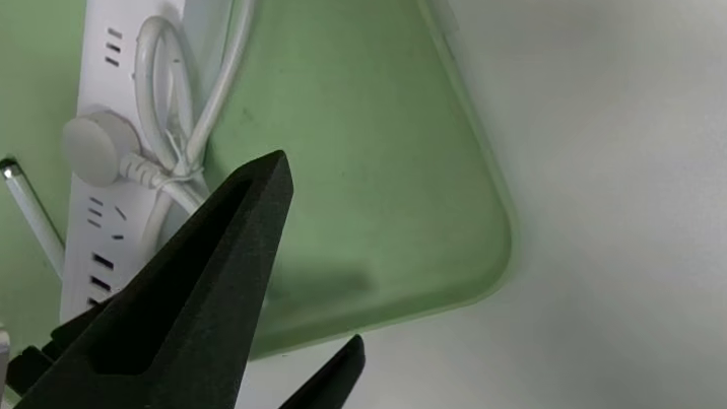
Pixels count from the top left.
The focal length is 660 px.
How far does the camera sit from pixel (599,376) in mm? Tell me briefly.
Roughly 278 mm from the viewpoint.
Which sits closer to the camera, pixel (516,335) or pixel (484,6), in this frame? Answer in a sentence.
Pixel (484,6) is the nearer one.
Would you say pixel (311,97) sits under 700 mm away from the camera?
yes
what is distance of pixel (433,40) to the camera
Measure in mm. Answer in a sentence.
It's 265 mm away.
